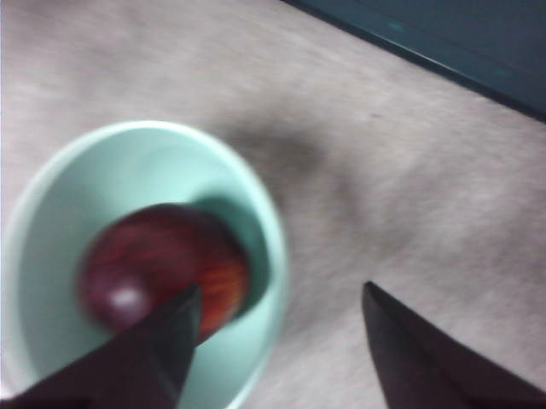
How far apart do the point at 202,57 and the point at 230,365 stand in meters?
0.15

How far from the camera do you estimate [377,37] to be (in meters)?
0.17

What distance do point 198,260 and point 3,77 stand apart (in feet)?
0.71

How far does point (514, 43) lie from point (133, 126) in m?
0.15

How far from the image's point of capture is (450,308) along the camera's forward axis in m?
0.16

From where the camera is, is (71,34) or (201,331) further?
(71,34)

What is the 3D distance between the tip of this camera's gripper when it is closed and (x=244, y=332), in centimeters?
5.5

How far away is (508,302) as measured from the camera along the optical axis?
15.4 cm

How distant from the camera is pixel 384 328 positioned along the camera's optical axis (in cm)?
10.0

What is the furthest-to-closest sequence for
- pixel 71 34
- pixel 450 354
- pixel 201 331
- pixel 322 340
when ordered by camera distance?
pixel 71 34, pixel 322 340, pixel 201 331, pixel 450 354

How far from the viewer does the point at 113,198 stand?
0.17m

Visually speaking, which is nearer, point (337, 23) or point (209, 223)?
point (209, 223)

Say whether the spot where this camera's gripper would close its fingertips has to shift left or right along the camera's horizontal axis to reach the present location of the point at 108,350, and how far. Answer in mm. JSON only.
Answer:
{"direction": "left", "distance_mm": 38}

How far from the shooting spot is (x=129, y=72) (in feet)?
0.73

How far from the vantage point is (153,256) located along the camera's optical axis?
136mm

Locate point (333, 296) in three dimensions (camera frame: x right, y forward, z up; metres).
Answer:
(0.024, 0.174, -0.043)

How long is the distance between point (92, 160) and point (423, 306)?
0.483 feet

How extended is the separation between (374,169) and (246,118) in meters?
0.07

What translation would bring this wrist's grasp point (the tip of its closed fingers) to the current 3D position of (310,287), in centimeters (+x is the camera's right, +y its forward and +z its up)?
(1.3, 5.5, -0.9)

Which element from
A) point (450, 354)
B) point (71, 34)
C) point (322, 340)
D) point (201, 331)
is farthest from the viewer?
point (71, 34)

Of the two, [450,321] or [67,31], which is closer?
[450,321]

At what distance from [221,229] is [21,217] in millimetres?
76

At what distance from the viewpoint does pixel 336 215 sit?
0.582 feet

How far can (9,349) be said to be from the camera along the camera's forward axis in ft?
0.47

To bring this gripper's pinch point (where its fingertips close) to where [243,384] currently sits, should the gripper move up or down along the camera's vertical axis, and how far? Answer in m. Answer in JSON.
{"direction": "down", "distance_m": 0.031}

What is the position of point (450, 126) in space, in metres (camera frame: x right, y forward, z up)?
(0.073, 0.166, 0.033)

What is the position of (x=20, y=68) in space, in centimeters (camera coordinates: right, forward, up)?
(-16.8, 24.9, 8.7)
